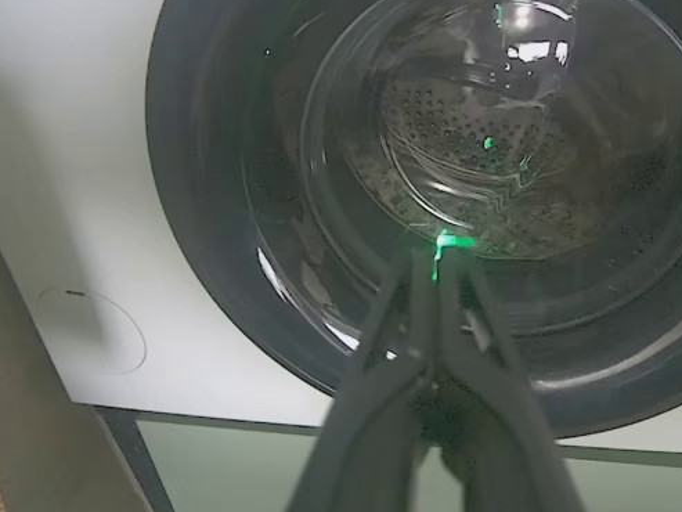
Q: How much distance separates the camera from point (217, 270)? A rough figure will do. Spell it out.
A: twenty-one inches
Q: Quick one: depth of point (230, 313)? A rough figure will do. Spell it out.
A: twenty-two inches
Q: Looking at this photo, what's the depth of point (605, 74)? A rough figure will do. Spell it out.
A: sixteen inches
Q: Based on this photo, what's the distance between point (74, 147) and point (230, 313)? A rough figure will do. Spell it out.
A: seven inches
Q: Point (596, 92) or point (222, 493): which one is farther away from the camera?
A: point (222, 493)
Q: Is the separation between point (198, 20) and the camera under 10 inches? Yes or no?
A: no
